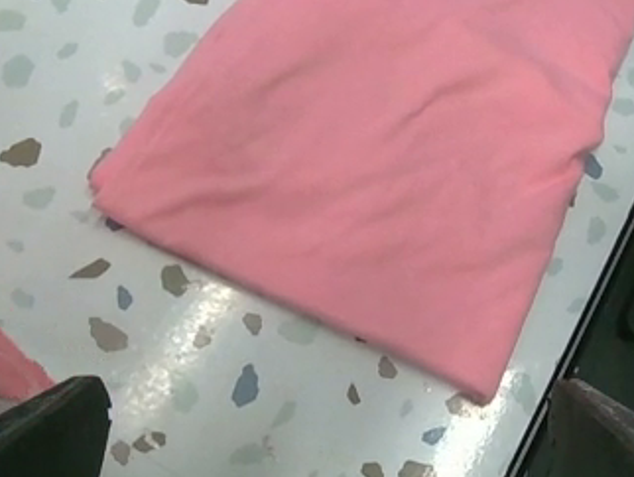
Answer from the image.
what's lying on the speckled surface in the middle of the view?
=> A folded pink piece of fabric is lying on it.
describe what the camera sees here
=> A pink piece of fabric lies flat on a pale speckled surface, with dark gripper tips at the lower corners, a bit of pink at the left edge and a dark area at the lower right.
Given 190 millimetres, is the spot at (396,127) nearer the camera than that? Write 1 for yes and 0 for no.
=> 0
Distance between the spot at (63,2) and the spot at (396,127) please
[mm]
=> 188 millimetres
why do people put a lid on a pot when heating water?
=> A lid keeps the heat and steam in, so the water boils faster.
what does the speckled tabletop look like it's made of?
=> It looks like terrazzo, or something printed to look like it.
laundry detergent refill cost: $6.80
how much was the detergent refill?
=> The detergent refill was $6.80.
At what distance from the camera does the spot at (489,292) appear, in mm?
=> 373 millimetres
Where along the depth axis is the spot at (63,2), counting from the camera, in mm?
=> 418 millimetres
